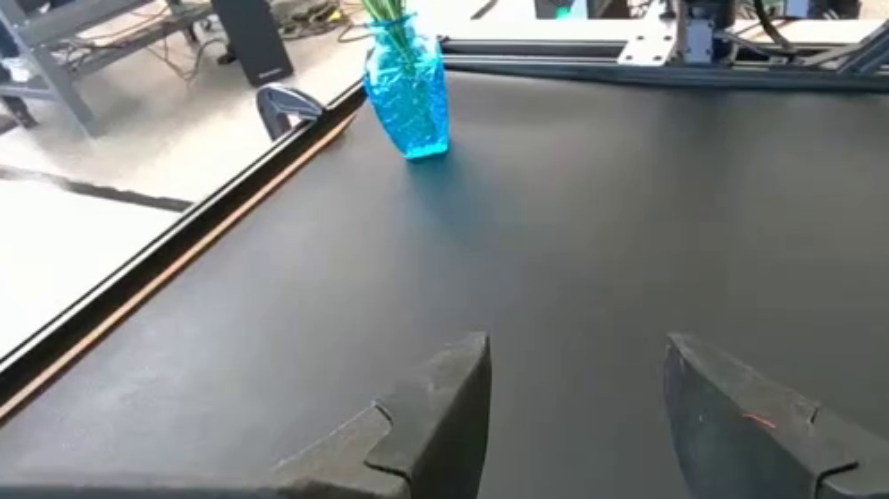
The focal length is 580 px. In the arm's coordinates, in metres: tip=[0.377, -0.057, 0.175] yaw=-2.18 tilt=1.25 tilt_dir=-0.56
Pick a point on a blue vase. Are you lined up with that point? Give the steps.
Blue vase: at (408, 95)
Spot straight below the gripper: below the image
Offset right in the image ~ -0.134 m
Offset up in the image ~ 0.412 m
Image right, in the arm's axes = (cos(yaw), sin(yaw)) = (cos(-2.18), sin(-2.18)) = (-0.572, -0.820)
Image up, in the arm's axes = (-sin(yaw), cos(yaw)) = (0.820, -0.572)
Move = offset right * image right + offset up * image up = -0.134 * (-0.572, -0.820) + 0.412 * (0.820, -0.572) = (0.414, -0.126) m
Goal = tip + move = (0.377, -0.057) + (0.414, -0.126) = (0.791, -0.183) m
Distance to move = sqrt(0.414**2 + (-0.126)**2) = 0.433 m
Lined up (within 0.02 m)? 0.433 >= 0.02, so no
